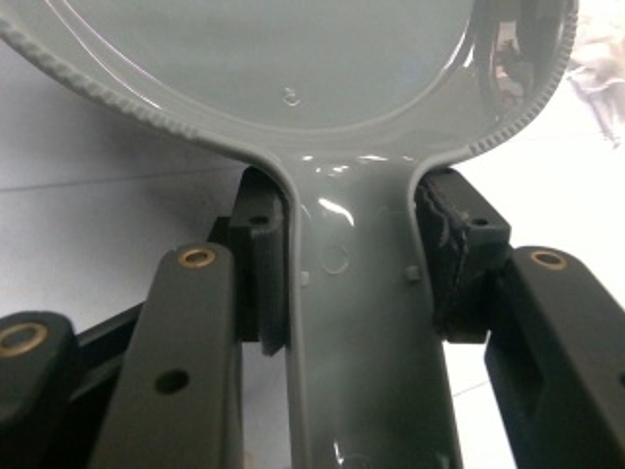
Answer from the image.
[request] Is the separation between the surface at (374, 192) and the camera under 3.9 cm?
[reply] No.
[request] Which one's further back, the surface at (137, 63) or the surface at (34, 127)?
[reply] The surface at (34, 127).
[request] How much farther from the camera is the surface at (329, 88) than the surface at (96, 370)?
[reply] 4.9 cm.
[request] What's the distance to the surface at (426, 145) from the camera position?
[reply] 10.5 cm.
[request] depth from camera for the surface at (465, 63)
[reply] 12.2 cm.
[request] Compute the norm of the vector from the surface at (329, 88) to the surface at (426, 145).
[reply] 3.1 cm.
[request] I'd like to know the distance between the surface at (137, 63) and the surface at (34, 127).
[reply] 4.5 cm.
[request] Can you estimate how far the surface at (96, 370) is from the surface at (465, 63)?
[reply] 12.0 cm.
